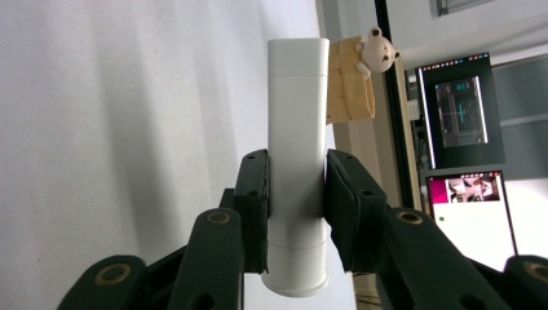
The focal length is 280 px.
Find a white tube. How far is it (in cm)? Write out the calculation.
Pixel: (295, 278)
Opposite edges: (271, 167), (324, 168)
Size in pixels = sqrt((324 - 271)**2 + (168 - 167)**2) = 53 px
Real size ~ 1.7 cm
Distance = focal length * real size / size in pixels = 280 * 1.7 / 53 = 9.0 cm
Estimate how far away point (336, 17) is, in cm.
137.3
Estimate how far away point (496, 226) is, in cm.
144.6
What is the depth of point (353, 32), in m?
1.350
